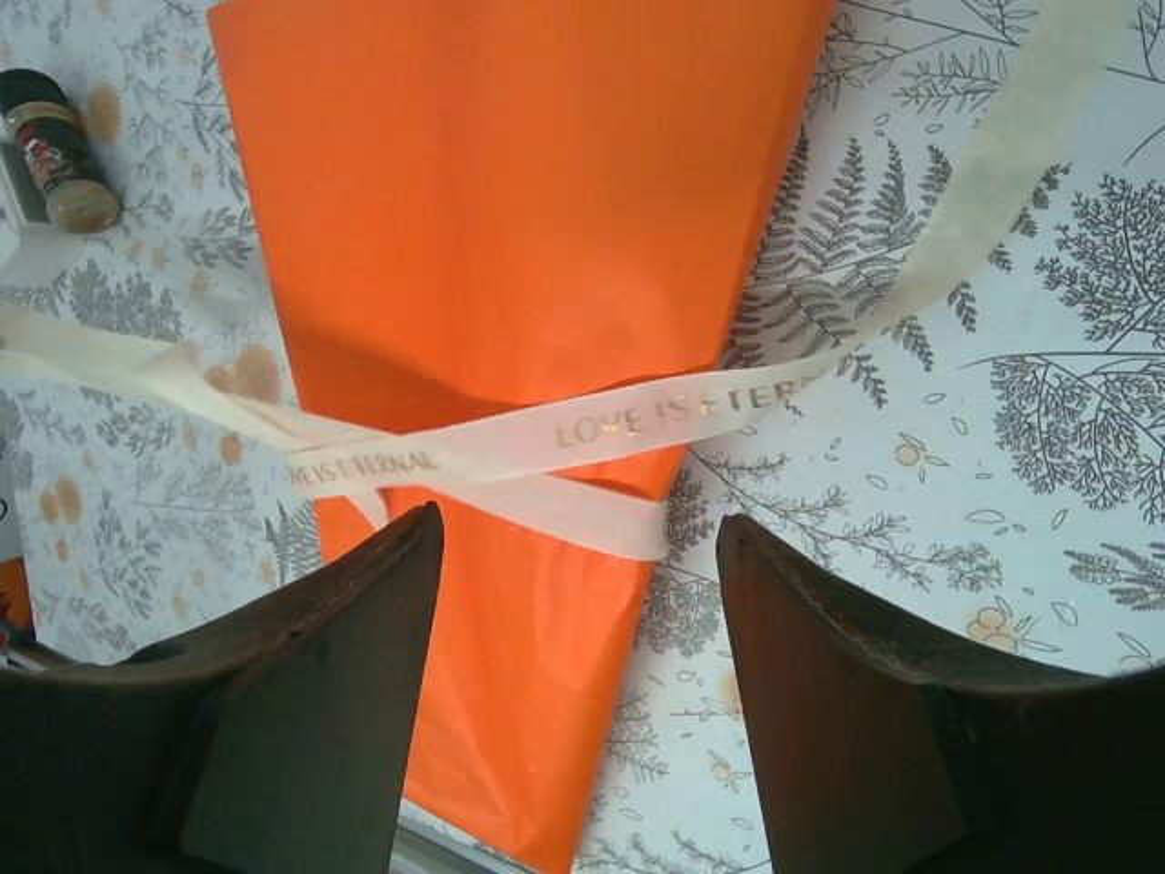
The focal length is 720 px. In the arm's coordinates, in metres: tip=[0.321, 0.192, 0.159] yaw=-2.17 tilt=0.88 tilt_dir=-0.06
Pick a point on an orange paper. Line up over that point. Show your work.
Orange paper: at (512, 195)
Going straight down, the gripper lands at: (786, 438)
Offset right in the picture: about -0.089 m
Offset up in the picture: about 0.088 m
Picture right, in the arm's axes = (cos(yaw), sin(yaw)) = (cos(-2.17), sin(-2.17)) = (-0.564, -0.826)
Picture up, in the arm's axes = (-sin(yaw), cos(yaw)) = (0.826, -0.564)
Move = offset right * picture right + offset up * picture up = -0.089 * (-0.564, -0.826) + 0.088 * (0.826, -0.564) = (0.123, 0.024) m
Goal = tip + move = (0.321, 0.192) + (0.123, 0.024) = (0.444, 0.216) m
Distance to move = sqrt(0.123^2 + 0.024^2) = 0.125 m
Lined up before moving (within 0.02 m)? 0.125 >= 0.02, so no
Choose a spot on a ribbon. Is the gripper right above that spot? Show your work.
Ribbon: at (492, 463)
Going straight down, the gripper lands at: (786, 438)
Offset right in the picture: about -0.098 m
Offset up in the picture: about -0.011 m
Picture right, in the arm's axes = (cos(yaw), sin(yaw)) = (cos(-2.17), sin(-2.17)) = (-0.564, -0.826)
Picture up, in the arm's axes = (-sin(yaw), cos(yaw)) = (0.826, -0.564)
Move = offset right * picture right + offset up * picture up = -0.098 * (-0.564, -0.826) + (-0.011) * (0.826, -0.564) = (0.046, 0.087) m
Goal = tip + move = (0.321, 0.192) + (0.046, 0.087) = (0.367, 0.279) m
Distance to move = sqrt(0.046^2 + 0.087^2) = 0.098 m
Lined up (within 0.02 m)? 0.098 >= 0.02, so no
